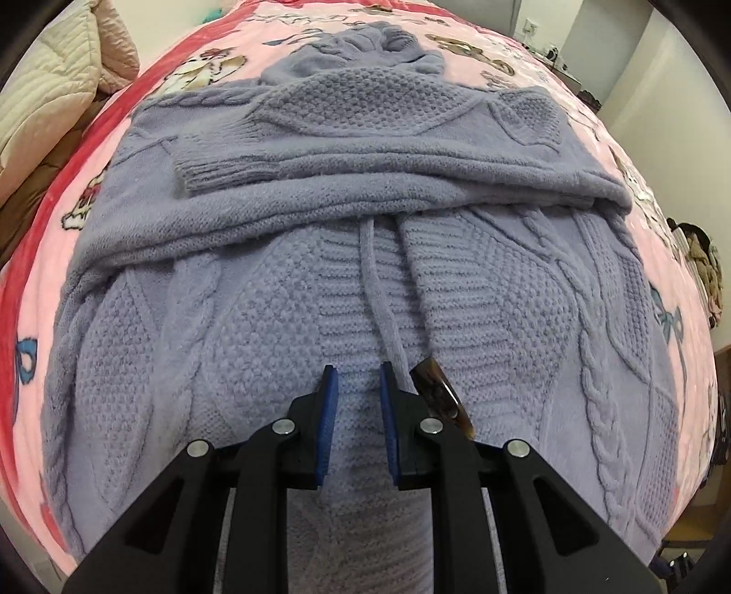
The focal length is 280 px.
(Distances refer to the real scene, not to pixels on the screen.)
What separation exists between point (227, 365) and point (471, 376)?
0.104m

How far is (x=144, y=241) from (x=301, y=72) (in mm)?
239

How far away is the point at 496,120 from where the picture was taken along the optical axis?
0.561 ft

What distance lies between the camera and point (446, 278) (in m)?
0.135

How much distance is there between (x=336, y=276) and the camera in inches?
5.15

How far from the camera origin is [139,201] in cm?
12.6

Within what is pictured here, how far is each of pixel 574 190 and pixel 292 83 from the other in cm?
21.8

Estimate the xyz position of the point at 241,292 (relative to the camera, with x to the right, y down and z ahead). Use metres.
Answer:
(-0.055, -0.007, 0.121)

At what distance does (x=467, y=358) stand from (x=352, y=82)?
17.6cm

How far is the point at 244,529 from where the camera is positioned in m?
0.041

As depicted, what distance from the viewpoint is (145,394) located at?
0.099m

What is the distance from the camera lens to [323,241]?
0.446ft

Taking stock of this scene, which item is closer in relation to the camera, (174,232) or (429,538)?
(429,538)

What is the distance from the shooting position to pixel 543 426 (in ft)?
0.376

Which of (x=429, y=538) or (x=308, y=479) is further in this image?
(x=429, y=538)

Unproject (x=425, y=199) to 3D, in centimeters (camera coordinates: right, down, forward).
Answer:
(3.4, -6.0, 14.6)

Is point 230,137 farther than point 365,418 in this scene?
Yes
